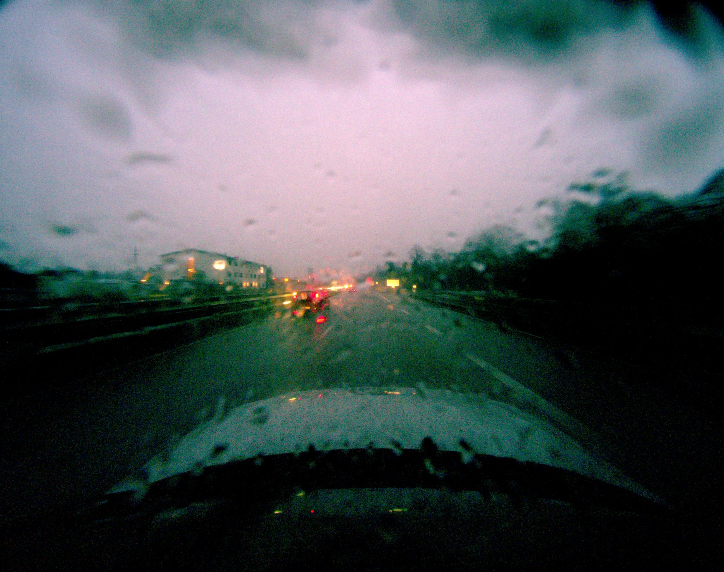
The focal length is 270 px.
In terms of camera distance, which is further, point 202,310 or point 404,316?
point 404,316

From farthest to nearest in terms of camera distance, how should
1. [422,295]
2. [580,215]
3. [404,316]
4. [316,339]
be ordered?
1. [422,295]
2. [404,316]
3. [580,215]
4. [316,339]

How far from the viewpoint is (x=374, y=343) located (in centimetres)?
724

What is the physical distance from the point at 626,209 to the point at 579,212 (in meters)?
5.04

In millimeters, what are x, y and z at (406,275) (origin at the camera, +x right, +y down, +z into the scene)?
(9786, -2196, 66683)

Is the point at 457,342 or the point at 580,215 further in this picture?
the point at 580,215

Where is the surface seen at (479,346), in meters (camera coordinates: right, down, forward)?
(2.88, 1.58, 6.96)

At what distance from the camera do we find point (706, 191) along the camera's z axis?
29835 mm

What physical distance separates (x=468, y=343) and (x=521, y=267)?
2126cm

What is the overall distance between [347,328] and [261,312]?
7.45 metres

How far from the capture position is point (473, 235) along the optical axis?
34800 millimetres

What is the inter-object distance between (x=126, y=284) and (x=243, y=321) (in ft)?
109

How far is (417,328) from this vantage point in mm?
9635

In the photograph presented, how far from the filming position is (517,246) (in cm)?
3626

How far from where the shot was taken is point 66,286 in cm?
3245

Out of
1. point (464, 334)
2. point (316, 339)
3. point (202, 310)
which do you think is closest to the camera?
point (316, 339)

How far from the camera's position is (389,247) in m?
66.5

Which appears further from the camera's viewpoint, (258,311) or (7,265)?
(7,265)

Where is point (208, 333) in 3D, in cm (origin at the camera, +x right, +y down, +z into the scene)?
(-566, 172, 968)

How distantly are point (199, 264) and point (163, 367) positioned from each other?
240ft

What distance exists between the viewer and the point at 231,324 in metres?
11.3

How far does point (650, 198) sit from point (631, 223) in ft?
6.46

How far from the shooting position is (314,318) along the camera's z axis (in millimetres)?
12518
